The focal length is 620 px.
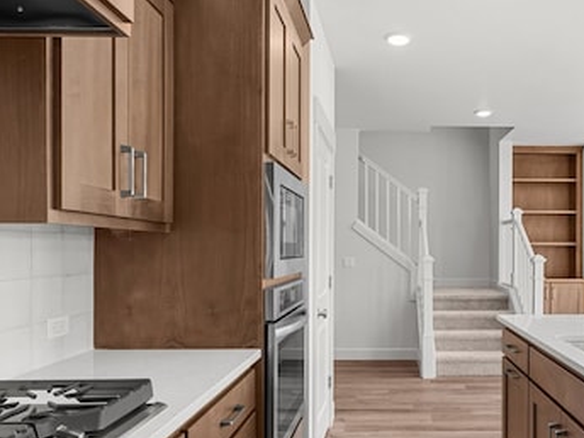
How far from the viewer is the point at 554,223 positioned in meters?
7.75

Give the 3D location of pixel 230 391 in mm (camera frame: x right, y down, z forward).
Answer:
(-180, 517, 1892)

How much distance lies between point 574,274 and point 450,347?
8.29 feet

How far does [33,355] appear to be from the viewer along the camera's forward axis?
2.03 meters

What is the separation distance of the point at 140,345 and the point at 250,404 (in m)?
0.48

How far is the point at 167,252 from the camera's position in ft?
7.65

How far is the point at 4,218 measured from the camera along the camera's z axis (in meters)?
1.59

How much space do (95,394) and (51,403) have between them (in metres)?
0.09

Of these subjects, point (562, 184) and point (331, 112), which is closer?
point (331, 112)

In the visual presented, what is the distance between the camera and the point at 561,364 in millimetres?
2095

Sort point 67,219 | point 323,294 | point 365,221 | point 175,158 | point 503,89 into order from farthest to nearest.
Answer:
point 365,221
point 503,89
point 323,294
point 175,158
point 67,219

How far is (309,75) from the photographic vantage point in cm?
340

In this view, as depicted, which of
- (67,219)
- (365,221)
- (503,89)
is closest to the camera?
(67,219)

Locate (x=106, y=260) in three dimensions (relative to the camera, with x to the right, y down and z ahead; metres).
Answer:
(-0.66, 0.15, 2.37)

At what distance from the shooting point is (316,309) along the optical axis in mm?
3611

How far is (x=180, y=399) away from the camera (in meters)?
1.55

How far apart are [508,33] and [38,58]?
2949 millimetres

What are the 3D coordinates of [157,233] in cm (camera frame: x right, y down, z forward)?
(-47, 6, 234)

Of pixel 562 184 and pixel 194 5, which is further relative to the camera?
pixel 562 184

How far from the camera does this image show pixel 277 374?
2.34 m

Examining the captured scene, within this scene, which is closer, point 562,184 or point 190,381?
point 190,381

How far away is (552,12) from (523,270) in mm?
3663

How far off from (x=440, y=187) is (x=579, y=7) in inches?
190
